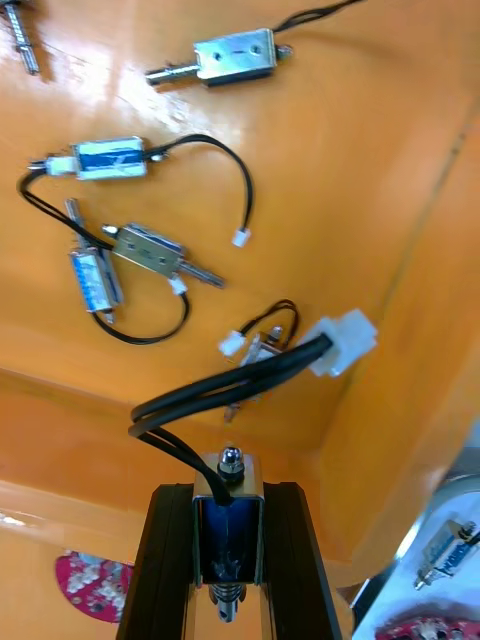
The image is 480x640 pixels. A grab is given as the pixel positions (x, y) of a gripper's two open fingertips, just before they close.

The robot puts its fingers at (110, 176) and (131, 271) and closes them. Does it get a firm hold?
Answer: No

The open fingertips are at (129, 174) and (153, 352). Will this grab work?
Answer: No

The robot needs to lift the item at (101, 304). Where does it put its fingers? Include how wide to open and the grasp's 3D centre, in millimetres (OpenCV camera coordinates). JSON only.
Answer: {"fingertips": [[106, 120], [134, 316]], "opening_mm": 90, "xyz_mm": [-51, -39, 183]}

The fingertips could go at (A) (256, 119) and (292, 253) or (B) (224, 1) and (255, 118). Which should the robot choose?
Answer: B

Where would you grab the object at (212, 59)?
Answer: [[201, 17], [216, 115]]

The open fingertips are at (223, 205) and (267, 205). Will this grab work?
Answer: Yes

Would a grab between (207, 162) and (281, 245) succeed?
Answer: No

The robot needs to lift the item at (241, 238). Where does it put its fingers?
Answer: [[217, 202], [275, 207]]

